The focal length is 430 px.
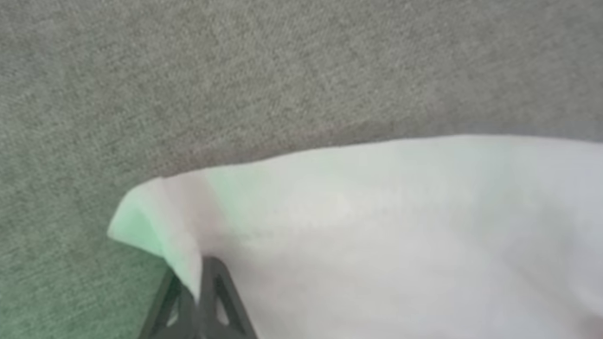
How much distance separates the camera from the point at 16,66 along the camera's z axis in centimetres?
9.3

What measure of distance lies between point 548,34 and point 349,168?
7.3 centimetres

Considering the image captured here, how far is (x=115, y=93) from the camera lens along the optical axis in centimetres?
9.9

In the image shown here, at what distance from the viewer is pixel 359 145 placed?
10.5cm

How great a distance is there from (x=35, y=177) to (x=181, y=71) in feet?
0.147

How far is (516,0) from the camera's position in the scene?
132 mm

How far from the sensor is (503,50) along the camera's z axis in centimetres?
12.9

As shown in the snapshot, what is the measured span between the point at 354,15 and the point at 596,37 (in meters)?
0.071

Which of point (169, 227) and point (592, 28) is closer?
point (169, 227)

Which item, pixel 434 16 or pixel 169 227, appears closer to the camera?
pixel 169 227

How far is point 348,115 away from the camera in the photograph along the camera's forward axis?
0.377 ft

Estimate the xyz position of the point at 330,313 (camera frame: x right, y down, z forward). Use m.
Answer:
(0.007, 0.034, 0.102)

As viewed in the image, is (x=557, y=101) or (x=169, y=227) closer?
(x=169, y=227)

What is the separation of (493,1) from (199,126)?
8.7 cm

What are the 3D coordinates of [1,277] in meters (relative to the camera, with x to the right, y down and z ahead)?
(-0.071, 0.026, 0.087)

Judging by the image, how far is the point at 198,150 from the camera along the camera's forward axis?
10.3 centimetres

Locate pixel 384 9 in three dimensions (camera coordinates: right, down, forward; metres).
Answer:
(0.021, -0.042, 0.121)

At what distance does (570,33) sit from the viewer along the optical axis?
0.445 feet

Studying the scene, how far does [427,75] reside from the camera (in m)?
0.122

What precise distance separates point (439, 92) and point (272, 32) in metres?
0.046

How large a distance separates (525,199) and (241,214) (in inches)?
2.69
